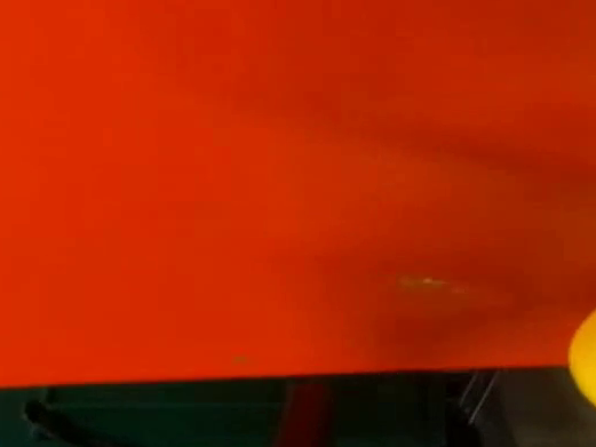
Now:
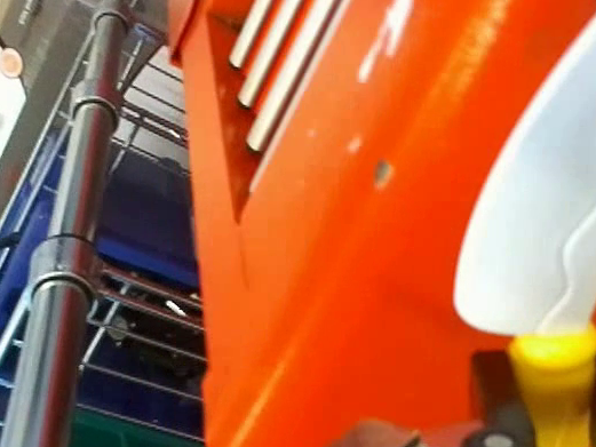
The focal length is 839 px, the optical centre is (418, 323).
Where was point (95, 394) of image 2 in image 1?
out of view
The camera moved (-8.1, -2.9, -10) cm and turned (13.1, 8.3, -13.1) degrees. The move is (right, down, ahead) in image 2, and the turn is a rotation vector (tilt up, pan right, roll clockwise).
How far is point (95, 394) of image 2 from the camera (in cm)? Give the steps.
Same point in image 1: out of view, so can't triangulate
Depth by eye: about 49.7 cm
